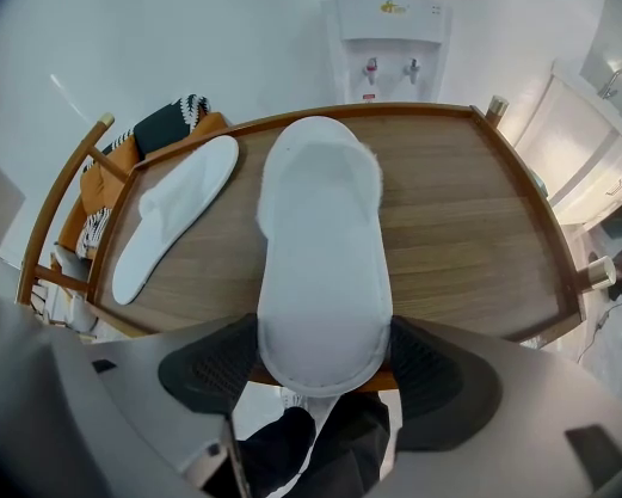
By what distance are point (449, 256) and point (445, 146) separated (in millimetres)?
137

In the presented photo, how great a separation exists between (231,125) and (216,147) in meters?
0.75

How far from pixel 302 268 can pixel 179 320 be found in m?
0.15

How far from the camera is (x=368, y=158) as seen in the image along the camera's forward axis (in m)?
0.11

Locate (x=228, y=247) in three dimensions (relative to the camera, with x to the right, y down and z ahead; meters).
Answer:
(-0.082, 0.000, 0.172)

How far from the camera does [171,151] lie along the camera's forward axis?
25.0 cm

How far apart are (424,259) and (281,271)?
10.8cm

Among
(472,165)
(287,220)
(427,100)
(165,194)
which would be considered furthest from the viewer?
(427,100)

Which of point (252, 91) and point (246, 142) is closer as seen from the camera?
point (246, 142)

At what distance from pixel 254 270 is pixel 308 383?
9.9 centimetres

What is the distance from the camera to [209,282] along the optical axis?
16.3 cm

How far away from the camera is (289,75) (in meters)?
0.51

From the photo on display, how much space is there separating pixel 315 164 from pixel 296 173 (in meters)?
0.01

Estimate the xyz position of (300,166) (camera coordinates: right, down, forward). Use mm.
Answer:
(-8, -55, 112)

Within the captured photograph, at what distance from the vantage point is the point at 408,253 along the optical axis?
13.2 cm

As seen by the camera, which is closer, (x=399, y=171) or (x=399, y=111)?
(x=399, y=171)

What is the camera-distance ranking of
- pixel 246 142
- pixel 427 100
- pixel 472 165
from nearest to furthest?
1. pixel 472 165
2. pixel 246 142
3. pixel 427 100

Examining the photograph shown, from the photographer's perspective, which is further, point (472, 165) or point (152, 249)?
point (152, 249)

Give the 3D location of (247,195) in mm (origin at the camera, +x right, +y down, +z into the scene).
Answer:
(-72, -59, 191)

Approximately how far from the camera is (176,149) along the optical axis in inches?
9.76

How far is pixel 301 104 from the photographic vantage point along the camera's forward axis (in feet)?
2.05

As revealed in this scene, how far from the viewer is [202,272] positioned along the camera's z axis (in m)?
0.17

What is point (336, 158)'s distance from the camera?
0.359ft
